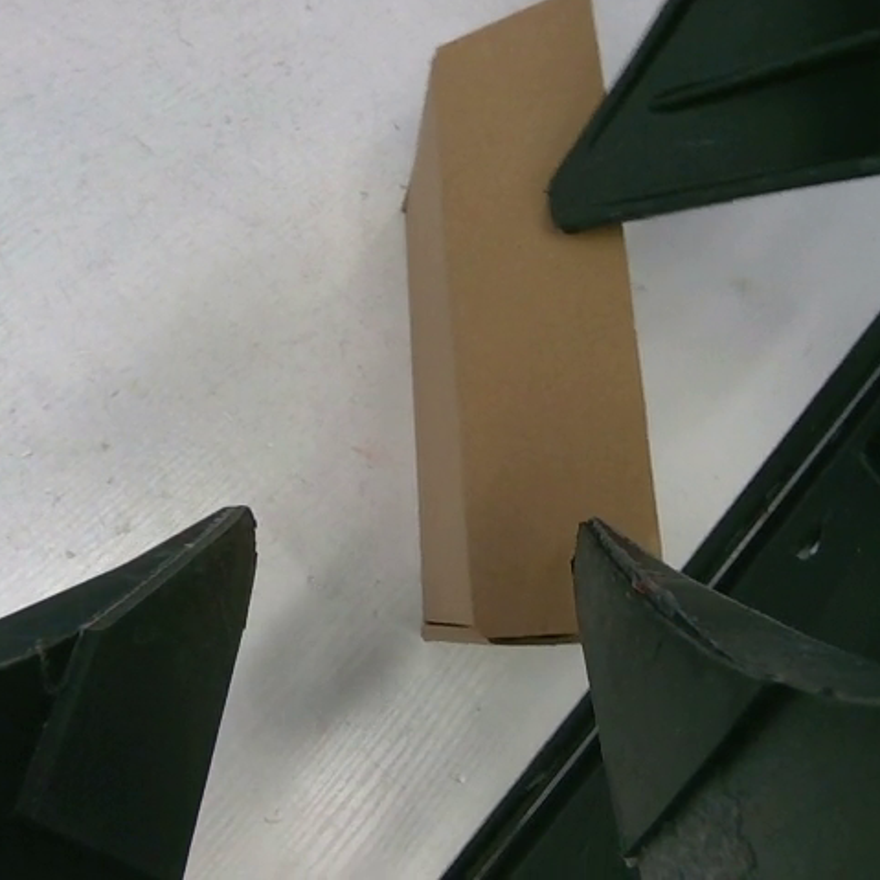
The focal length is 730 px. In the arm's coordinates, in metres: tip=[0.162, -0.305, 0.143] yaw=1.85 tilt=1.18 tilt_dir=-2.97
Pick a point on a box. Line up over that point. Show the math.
Box: pixel (531, 425)
Going straight down, the gripper lands at: (343, 585)
Error right in the picture ≈ 0.035 m
Error up in the picture ≈ 0.033 m
Picture right, in the arm's axes = (cos(yaw), sin(yaw)) = (cos(1.85), sin(1.85)) = (-0.276, 0.961)
Picture up, in the arm's axes = (-sin(yaw), cos(yaw)) = (-0.961, -0.276)
Move = error right × picture right + error up × picture up = 0.035 × (-0.276, 0.961) + 0.033 × (-0.961, -0.276) = (-0.041, 0.025) m
Goal = tip + move = (0.162, -0.305) + (-0.041, 0.025) = (0.121, -0.280) m
Length of the move = √((-0.041)² + 0.025²) = 0.048 m
Already lined up (within 0.02 m)? 0.048 ≥ 0.02, so no
